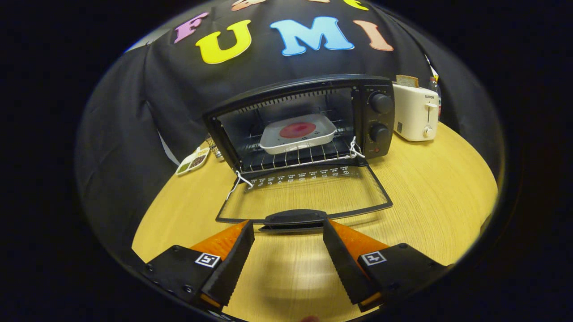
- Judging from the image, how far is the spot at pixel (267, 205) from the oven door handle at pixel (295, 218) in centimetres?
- Best guess: 9.0 centimetres.
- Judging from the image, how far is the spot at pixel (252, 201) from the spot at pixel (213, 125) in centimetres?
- Best guess: 18.3 centimetres.
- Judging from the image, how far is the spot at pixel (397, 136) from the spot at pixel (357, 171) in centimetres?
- Best guess: 20.2 centimetres.
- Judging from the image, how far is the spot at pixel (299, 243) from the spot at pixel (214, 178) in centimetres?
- Best guess: 31.3 centimetres.
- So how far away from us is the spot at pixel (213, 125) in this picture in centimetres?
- The camera is 23.5 centimetres from the spot at pixel (213, 125).
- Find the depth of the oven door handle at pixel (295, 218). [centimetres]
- That's 18.4 centimetres.
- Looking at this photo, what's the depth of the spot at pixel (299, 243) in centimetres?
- Around 18.6 centimetres.
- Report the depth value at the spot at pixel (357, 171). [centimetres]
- The depth is 26.1 centimetres.
